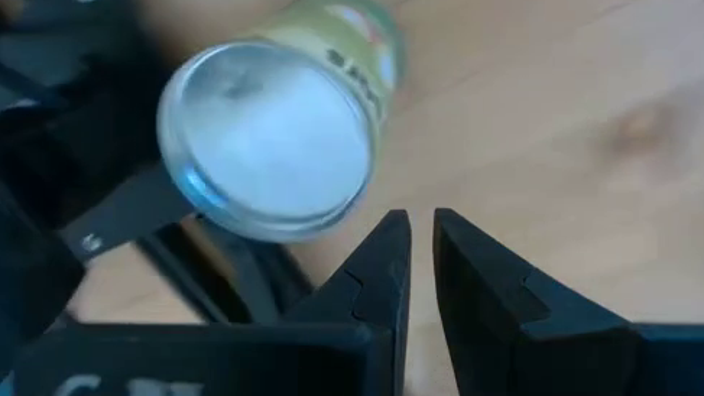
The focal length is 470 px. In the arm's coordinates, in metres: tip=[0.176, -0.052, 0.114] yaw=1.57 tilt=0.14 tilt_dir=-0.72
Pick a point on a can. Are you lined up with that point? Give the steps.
Can: at (275, 101)
Spot straight below the gripper: (418, 66)
Offset right in the picture: about -0.043 m
Offset up in the picture: about 0.016 m, after correcting for the viewing angle (in raw pixels, the point is below the landing spot)
Picture right, in the arm's axes = (cos(yaw), sin(yaw)) = (cos(1.57), sin(1.57)) = (0.001, 1.000)
Picture up, in the arm's axes = (-sin(yaw), cos(yaw)) = (-1.000, 0.001)
Move = offset right * picture right + offset up * picture up = -0.043 * (0.001, 1.000) + 0.016 * (-1.000, 0.001) = (-0.016, -0.043) m
New position = tip + move = (0.176, -0.052) + (-0.016, -0.043) = (0.160, -0.095) m
Length of the move = sqrt((-0.016)^2 + (-0.043)^2) = 0.046 m
Lined up (within 0.02 m)? 0.046 >= 0.02, so no
